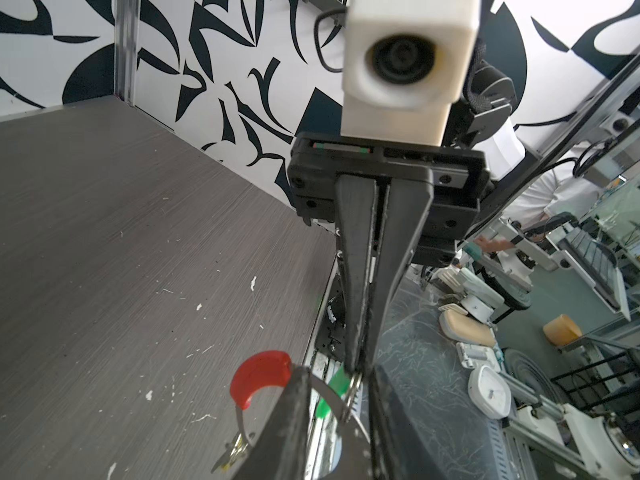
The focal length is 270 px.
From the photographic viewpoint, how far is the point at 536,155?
587 mm

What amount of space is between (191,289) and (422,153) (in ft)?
1.59

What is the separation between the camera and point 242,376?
0.12m

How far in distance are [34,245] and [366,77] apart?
1.900ft

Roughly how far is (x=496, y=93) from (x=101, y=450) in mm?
541

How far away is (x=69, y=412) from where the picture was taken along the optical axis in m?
0.35

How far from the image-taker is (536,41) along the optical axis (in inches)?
19.74

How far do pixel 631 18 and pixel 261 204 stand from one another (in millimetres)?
853

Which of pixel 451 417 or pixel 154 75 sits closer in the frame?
pixel 451 417

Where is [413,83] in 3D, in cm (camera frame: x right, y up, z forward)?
(2.8, 4.4, 7.8)

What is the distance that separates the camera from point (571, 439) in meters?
0.68

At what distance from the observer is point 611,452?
0.62m

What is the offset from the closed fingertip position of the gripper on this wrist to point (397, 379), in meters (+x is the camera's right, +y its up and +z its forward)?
(0.162, -0.231, 0.481)

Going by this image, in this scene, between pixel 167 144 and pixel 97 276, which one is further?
pixel 167 144

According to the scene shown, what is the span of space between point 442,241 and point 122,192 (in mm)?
634

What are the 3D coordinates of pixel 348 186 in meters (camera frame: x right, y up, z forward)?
(0.014, 0.023, 0.123)

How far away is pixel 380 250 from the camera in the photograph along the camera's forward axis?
112 mm

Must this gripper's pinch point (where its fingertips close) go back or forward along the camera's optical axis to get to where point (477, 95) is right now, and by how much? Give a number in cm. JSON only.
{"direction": "forward", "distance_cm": 10.1}

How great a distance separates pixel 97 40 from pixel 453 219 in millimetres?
903

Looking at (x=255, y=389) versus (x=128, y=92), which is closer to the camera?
(x=255, y=389)

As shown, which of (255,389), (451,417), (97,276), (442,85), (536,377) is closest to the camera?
(442,85)

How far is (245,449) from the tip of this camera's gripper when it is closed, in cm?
36.5

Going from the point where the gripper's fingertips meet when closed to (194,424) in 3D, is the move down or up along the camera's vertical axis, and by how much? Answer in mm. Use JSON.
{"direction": "down", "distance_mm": 189}

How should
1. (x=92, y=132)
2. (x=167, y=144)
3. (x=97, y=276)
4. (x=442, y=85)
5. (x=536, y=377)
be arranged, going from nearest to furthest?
(x=442, y=85), (x=97, y=276), (x=92, y=132), (x=167, y=144), (x=536, y=377)

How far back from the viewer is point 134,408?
14.77 inches

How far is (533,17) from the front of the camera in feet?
1.59

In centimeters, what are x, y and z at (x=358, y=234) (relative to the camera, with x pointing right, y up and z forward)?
(1.7, 0.2, 11.5)
